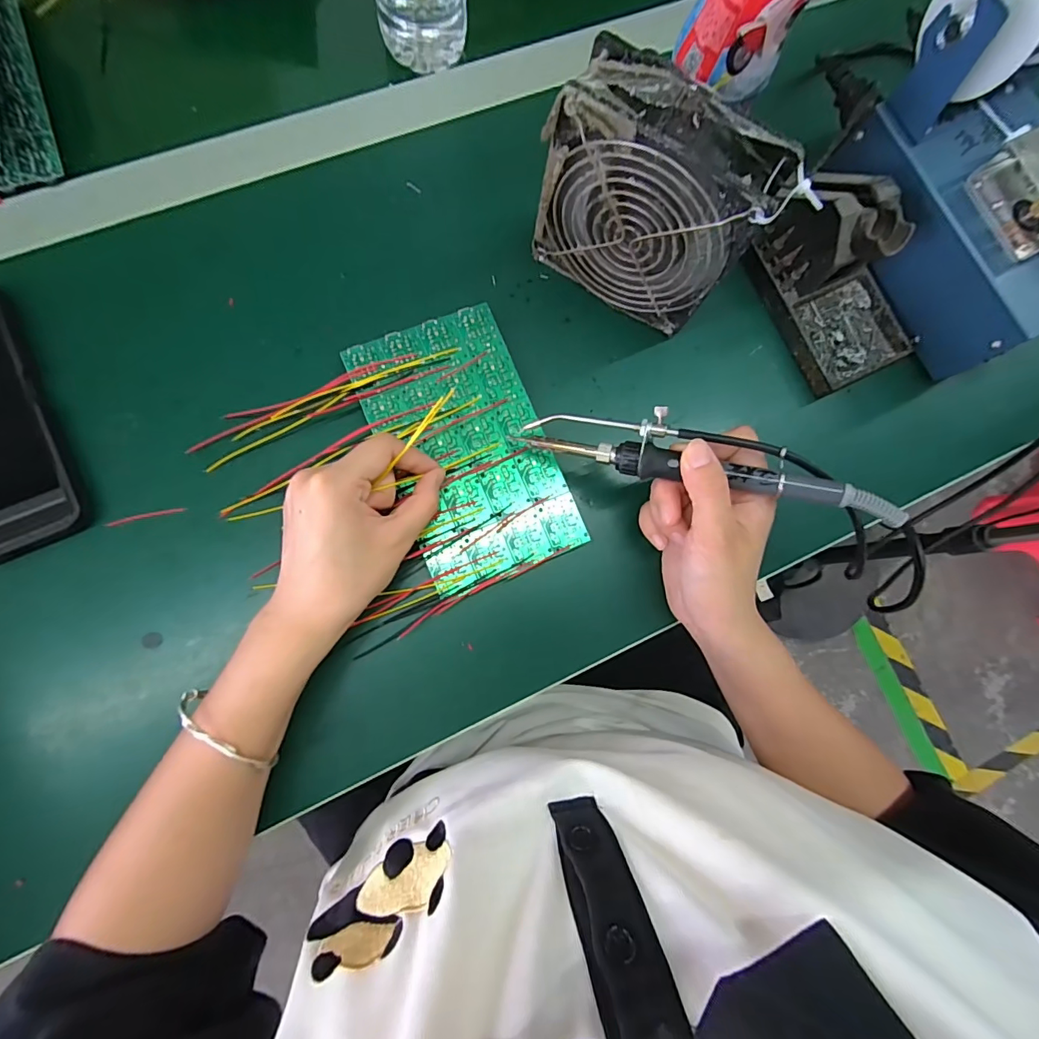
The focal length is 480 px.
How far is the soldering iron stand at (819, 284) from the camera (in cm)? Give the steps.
Edge pixels: (821, 172), (821, 397)
Actual span across the line of sight ≈ 15.5 cm
Apparent span = 397 - 172 = 225 px
Depth = focal length × actual span / apparent span = 480 × 15.5 / 225 = 33.1 cm
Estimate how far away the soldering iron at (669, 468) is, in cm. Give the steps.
Edge pixels: (520, 433), (902, 508)
Actual span across the line of sight ≈ 21.9 cm
Apparent span = √((902 - 520)² + (508 - 433)²) = 389 px
Depth = focal length × actual span / apparent span = 480 × 21.9 / 389 = 27.0 cm
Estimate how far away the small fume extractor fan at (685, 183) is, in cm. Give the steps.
Edge pixels: (546, 120), (745, 252)
Actual span across the line of sight ≈ 14.5 cm
Apparent span = √((745 - 546)² + (252 - 120)²) = 239 px
Depth = focal length × actual span / apparent span = 480 × 14.5 / 239 = 29.1 cm
